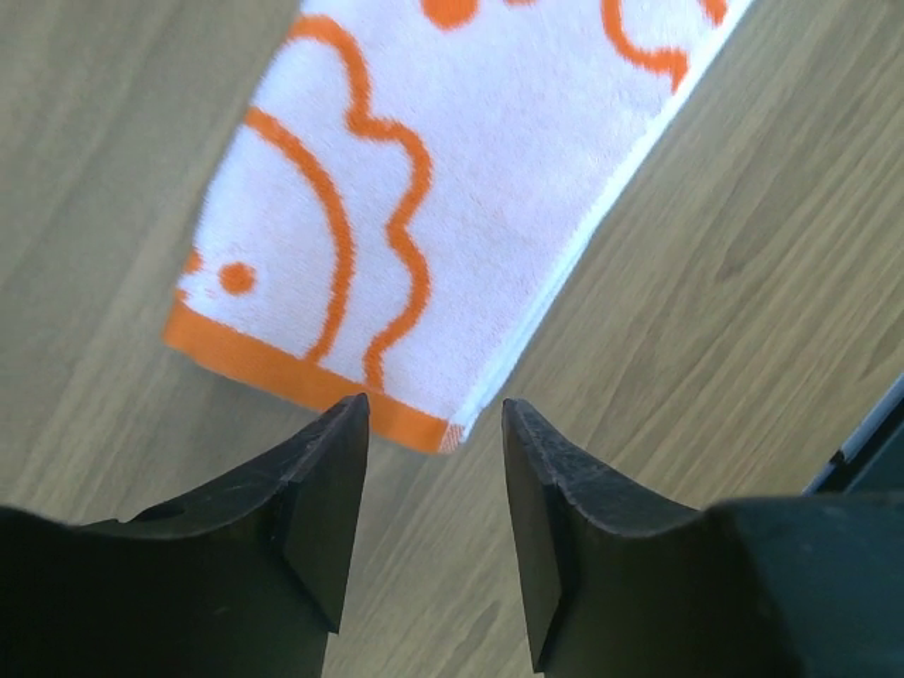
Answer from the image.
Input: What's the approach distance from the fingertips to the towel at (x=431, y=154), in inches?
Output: About 3.4 in along the axis.
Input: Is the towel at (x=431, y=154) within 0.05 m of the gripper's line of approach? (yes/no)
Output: yes
